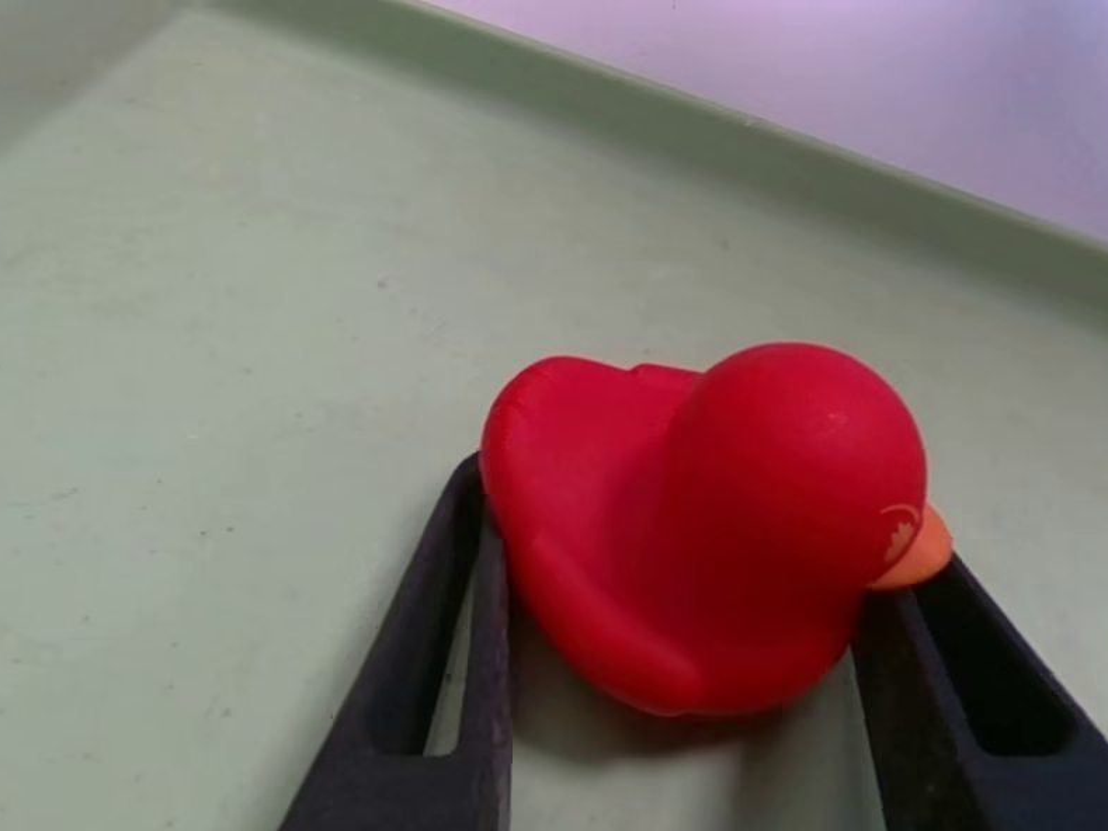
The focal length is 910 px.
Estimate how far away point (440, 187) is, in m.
0.16
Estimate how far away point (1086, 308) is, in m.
0.16
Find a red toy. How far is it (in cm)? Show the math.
Position in the image: (711, 496)
Opposite edges: (707, 372), (729, 715)
Span in pixels = √((729 − 707)² + (715 − 372)²) = 344 px
Physical span ≈ 3.9 cm
Distance = focal length × physical span ÷ span in pixels = 910 × 3.9 ÷ 344 = 10.3 cm
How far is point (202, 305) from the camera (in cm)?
13.9
